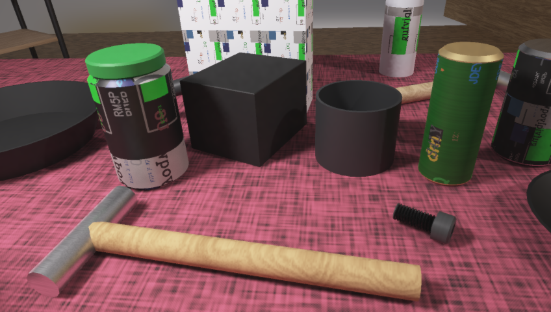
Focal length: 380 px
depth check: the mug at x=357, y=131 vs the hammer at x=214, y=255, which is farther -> mug
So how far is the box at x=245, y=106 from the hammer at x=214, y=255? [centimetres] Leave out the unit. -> 17.0
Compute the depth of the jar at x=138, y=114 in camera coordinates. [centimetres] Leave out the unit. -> 35.6
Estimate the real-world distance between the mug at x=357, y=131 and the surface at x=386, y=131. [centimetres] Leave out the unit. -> 3.2
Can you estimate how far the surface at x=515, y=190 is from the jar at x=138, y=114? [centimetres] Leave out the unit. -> 37.5
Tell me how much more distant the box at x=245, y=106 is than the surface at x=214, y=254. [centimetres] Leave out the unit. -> 10.9
